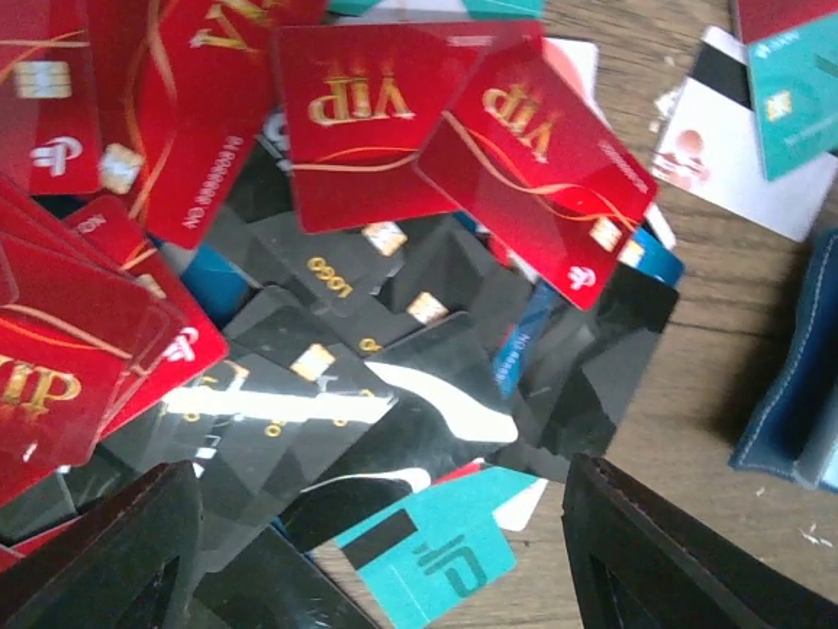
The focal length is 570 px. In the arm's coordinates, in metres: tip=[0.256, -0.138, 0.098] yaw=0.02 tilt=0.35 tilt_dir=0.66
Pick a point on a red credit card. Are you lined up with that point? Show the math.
Red credit card: pixel (186, 107)
Spot straight below the gripper: (307, 343)
Gap right in the image ≈ -0.029 m
Gap up in the image ≈ 0.068 m
Image right, in the arm's axes = (cos(yaw), sin(yaw)) = (cos(0.02), sin(0.02)) = (1.000, 0.020)
Image up, in the arm's axes = (-sin(yaw), cos(yaw)) = (-0.020, 1.000)
Move = gap right × image right + gap up × image up = -0.029 × (1.000, 0.020) + 0.068 × (-0.020, 1.000) = (-0.030, 0.067) m
New position = tip + move = (0.256, -0.138) + (-0.030, 0.067) = (0.226, -0.071) m
Length of the move = √((-0.030)² + 0.067²) = 0.073 m
Lined up (within 0.02 m)? 0.073 ≥ 0.02, so no
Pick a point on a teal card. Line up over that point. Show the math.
Teal card: pixel (795, 64)
Spot straight below the gripper: (307, 343)
Gap right in the image ≈ 0.184 m
Gap up in the image ≈ 0.085 m
Image right, in the arm's axes = (cos(yaw), sin(yaw)) = (cos(0.02), sin(0.02)) = (1.000, 0.020)
Image up, in the arm's axes = (-sin(yaw), cos(yaw)) = (-0.020, 1.000)
Move = gap right × image right + gap up × image up = 0.184 × (1.000, 0.020) + 0.085 × (-0.020, 1.000) = (0.182, 0.089) m
New position = tip + move = (0.256, -0.138) + (0.182, 0.089) = (0.438, -0.049) m
Length of the move = √(0.182² + 0.089²) = 0.203 m
Lined up before moving (within 0.02 m)? 0.203 ≥ 0.02, so no
